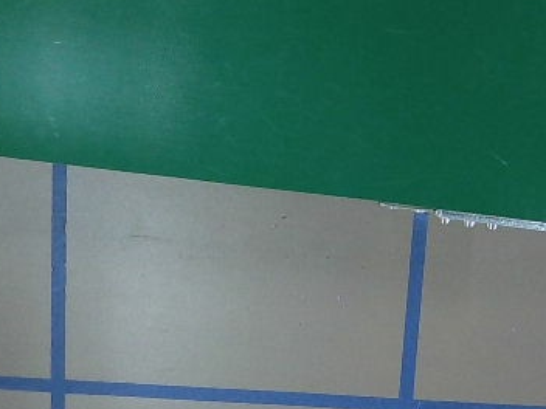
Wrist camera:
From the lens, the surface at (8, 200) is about 51 centimetres away.
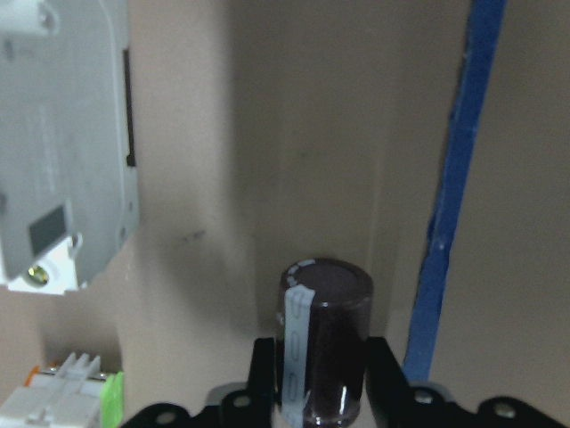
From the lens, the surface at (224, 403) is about 11 centimetres away.
